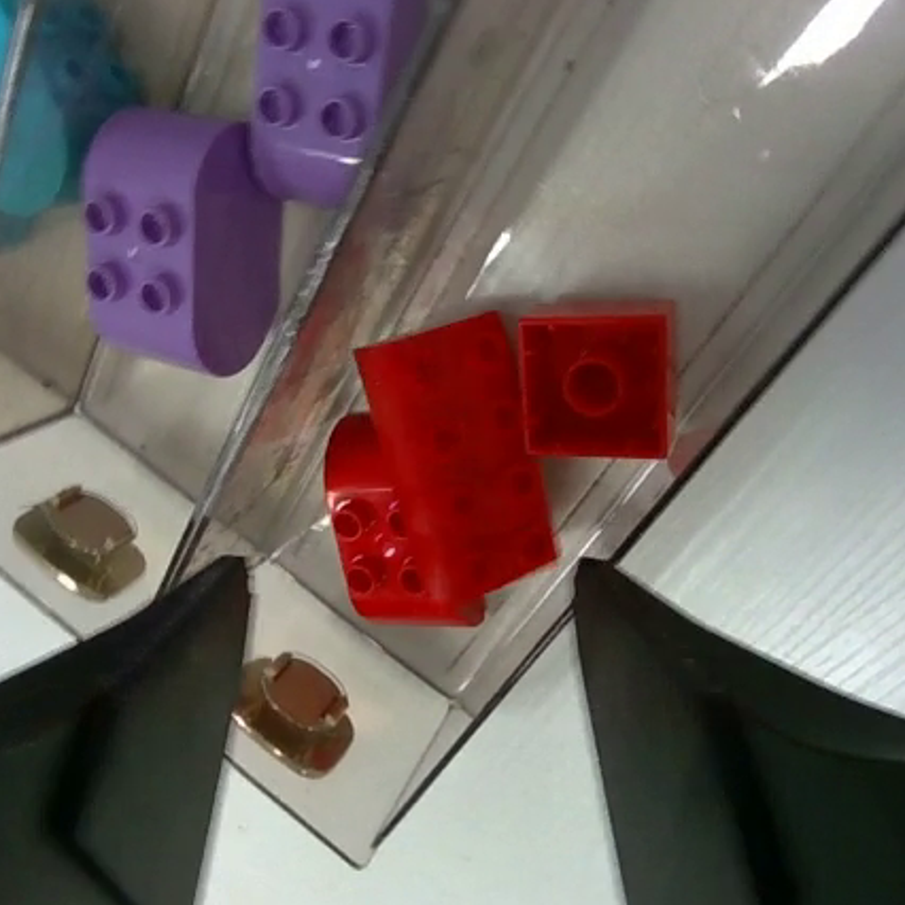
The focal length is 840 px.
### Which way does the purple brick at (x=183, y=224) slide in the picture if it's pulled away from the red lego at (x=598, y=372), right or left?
Left

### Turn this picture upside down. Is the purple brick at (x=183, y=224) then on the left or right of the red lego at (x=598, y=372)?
Right

